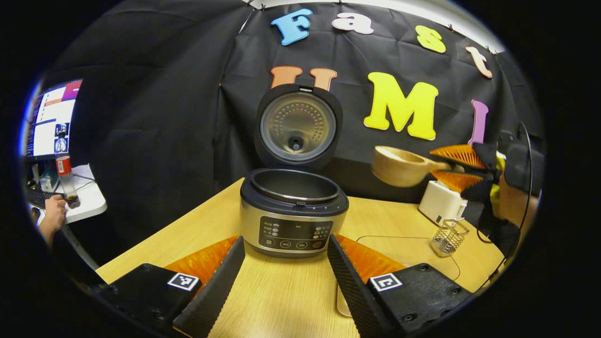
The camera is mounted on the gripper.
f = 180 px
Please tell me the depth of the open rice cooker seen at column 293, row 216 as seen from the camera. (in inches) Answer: ~9.3 inches
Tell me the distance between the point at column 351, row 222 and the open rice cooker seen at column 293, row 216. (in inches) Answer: ~12.3 inches
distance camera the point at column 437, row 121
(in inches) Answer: ~21.1 inches
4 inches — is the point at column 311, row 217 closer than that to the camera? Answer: no
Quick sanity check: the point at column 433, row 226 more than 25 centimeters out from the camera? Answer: yes
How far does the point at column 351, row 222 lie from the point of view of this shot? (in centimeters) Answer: ~48.3 centimeters
